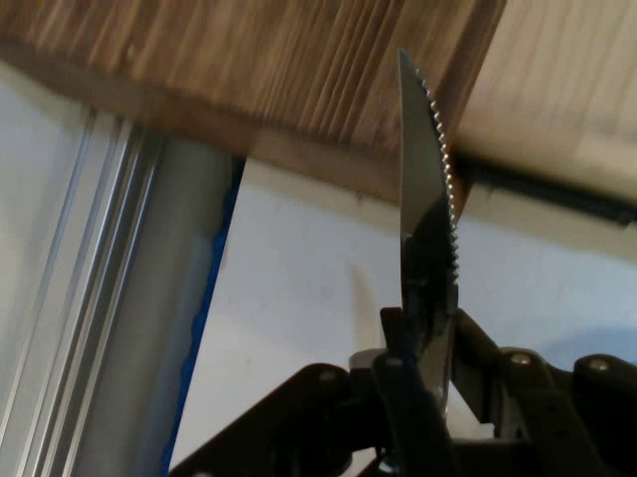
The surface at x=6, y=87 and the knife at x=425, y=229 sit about 53.5 cm from each other.
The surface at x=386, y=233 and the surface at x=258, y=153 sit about 11.2 cm from each other.
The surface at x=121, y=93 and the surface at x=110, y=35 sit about 4.7 cm from each other.
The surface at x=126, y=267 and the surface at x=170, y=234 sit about 4.7 cm from each other.
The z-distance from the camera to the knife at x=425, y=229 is 16.1 cm.
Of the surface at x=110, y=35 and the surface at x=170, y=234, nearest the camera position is the surface at x=110, y=35.
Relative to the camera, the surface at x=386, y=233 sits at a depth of 44.5 cm.
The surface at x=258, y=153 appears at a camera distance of 44.6 cm.
